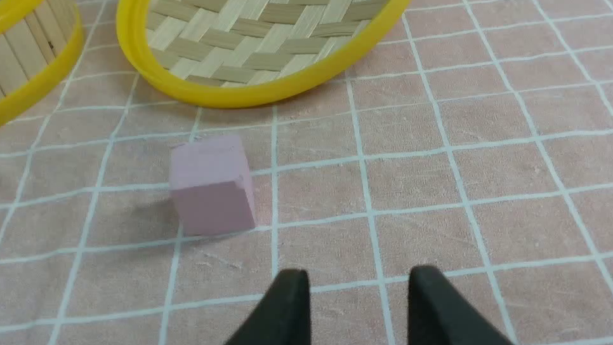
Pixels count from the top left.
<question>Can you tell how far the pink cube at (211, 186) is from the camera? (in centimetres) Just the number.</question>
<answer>26.8</answer>
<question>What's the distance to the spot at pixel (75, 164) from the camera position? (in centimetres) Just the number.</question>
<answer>34.5</answer>
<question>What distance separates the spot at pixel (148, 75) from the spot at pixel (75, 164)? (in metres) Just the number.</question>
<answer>0.077</answer>
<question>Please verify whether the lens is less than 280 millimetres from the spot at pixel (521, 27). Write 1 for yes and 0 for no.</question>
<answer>0</answer>
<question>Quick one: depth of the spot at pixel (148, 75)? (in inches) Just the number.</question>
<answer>15.1</answer>
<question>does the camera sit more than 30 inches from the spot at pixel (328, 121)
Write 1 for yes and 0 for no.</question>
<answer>0</answer>
